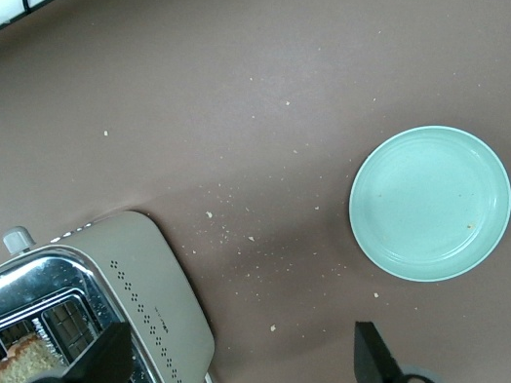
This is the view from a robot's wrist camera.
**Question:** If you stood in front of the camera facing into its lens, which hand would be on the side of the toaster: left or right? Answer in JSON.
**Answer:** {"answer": "right"}

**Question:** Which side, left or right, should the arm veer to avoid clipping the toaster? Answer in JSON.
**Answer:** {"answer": "right"}

